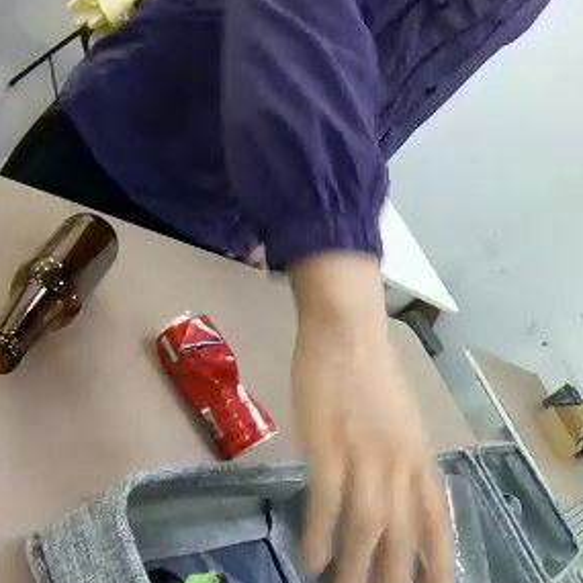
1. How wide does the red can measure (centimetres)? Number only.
5.2
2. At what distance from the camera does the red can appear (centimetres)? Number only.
60.9
